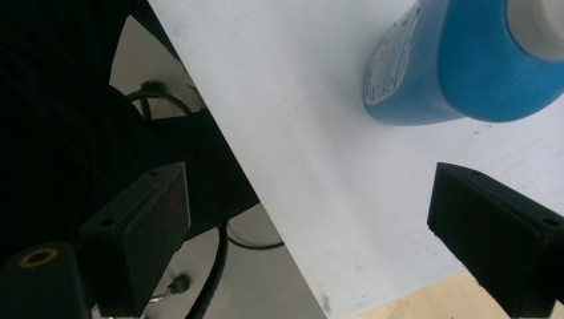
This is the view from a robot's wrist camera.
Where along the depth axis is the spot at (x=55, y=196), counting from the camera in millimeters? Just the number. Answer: 330
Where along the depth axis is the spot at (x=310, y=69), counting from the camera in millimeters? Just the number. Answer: 263
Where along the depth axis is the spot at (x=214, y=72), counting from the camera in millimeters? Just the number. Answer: 271
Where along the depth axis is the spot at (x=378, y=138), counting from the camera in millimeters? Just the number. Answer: 266
